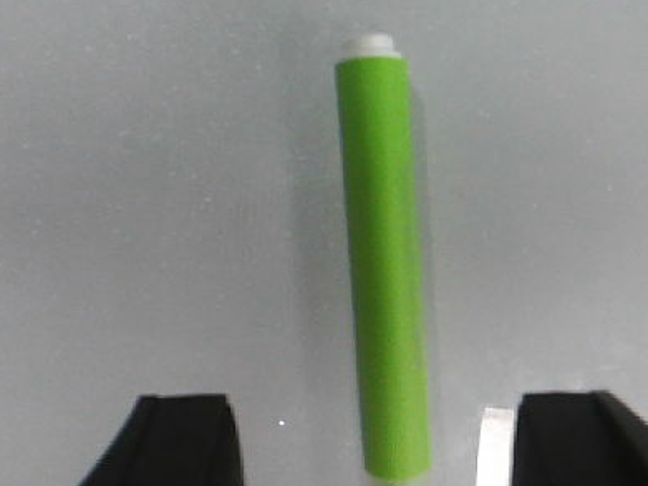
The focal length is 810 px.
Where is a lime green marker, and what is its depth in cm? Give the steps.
Location: (373, 73)
Edge pixels: (355, 333), (423, 328)
Span in pixels = sqrt((423 - 355)^2 + (333 - 328)^2) = 68 px
True span: about 1.5 cm
Distance from the camera = focal length * true span / span in pixels = 810 * 1.5 / 68 = 17.9 cm
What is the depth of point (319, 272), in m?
0.193
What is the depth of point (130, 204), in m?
0.195
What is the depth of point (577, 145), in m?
0.188
